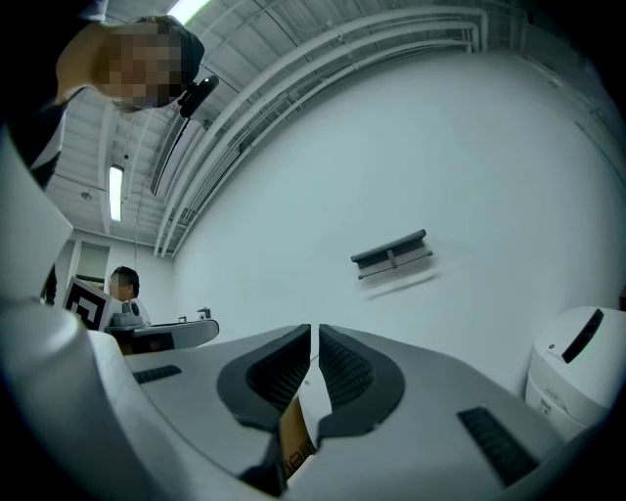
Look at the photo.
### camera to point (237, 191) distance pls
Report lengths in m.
approximately 1.37 metres

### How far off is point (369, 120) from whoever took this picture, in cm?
approximately 72 centimetres

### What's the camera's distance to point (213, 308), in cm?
approximately 126 centimetres

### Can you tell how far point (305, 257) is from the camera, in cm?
approximately 78 centimetres

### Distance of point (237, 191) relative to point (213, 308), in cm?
approximately 122 centimetres

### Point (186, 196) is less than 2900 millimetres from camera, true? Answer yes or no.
yes

